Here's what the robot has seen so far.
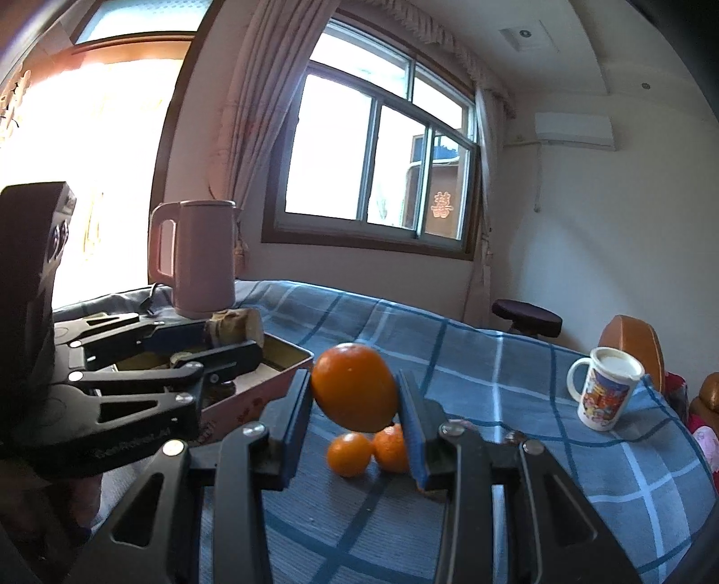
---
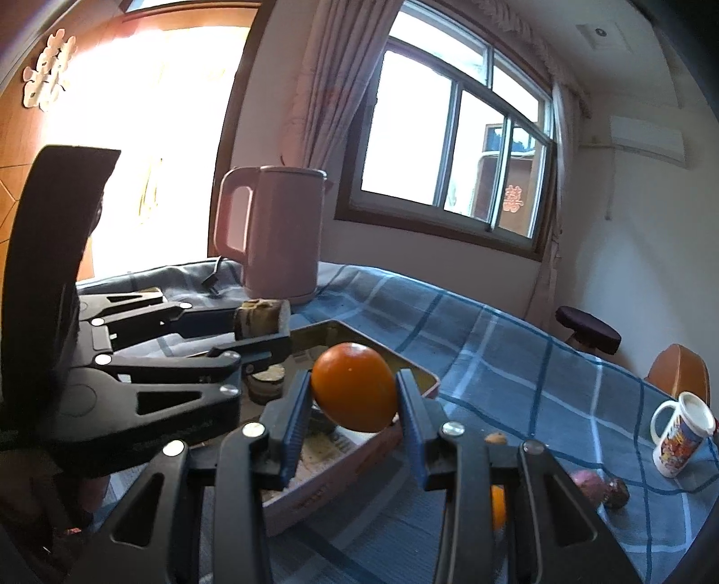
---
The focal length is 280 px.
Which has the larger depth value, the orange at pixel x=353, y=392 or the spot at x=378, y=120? spot at x=378, y=120
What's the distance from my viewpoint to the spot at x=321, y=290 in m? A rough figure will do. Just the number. 0.5
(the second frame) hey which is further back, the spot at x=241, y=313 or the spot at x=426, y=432 spot at x=241, y=313
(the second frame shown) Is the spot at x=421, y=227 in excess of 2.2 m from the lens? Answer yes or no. no
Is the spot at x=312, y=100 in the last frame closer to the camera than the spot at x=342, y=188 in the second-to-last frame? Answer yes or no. yes
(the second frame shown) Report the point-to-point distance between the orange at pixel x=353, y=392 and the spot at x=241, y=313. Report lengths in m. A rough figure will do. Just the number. 0.1
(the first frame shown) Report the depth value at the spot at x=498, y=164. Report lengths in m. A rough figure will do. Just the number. 2.2
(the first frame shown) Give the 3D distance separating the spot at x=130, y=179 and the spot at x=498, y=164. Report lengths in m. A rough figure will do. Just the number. 3.0
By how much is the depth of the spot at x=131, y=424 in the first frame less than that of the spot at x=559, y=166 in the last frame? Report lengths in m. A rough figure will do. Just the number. 1.5
